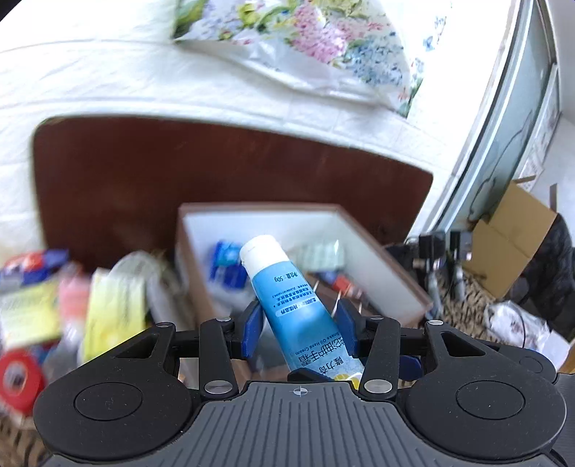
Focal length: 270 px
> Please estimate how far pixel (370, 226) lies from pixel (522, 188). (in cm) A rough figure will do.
It's about 107 cm.
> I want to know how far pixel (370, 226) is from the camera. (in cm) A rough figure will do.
64 cm, roughly.
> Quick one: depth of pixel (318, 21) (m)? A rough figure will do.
Close to 0.28 m.
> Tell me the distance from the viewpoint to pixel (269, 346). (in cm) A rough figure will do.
Roughly 29 cm from the viewpoint.
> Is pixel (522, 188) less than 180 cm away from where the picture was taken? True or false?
true
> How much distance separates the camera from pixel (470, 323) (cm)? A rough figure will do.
It's roughly 53 cm from the lens.
